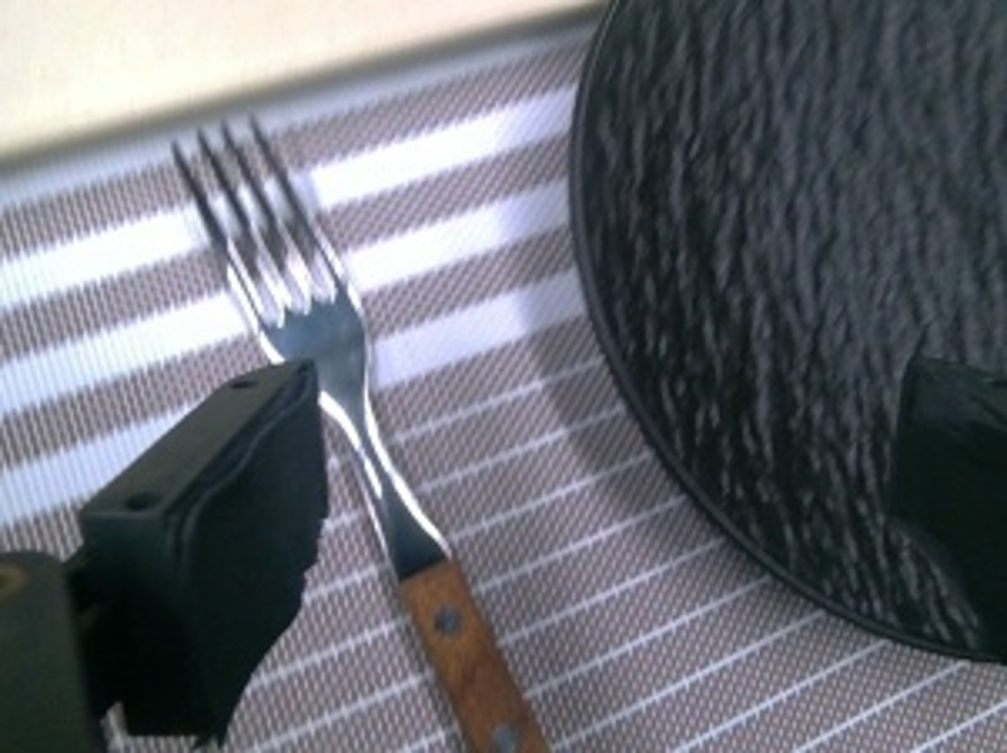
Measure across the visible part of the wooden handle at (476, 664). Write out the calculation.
Physical size: about 1.3 cm
Edge pixels: (444, 681), (501, 652)
Apparent size = sqrt((501 - 444)^2 + (681 - 652)^2) = 64 px
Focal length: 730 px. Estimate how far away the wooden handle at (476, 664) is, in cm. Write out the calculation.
Depth = focal length * physical size / apparent size = 730 * 1.3 / 64 = 14.8 cm
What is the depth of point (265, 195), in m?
0.170
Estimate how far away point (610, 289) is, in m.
0.158
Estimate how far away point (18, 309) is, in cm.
15.8
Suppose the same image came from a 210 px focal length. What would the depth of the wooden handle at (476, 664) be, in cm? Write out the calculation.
Depth = focal length * physical size / apparent size = 210 * 1.3 / 64 = 4.3 cm
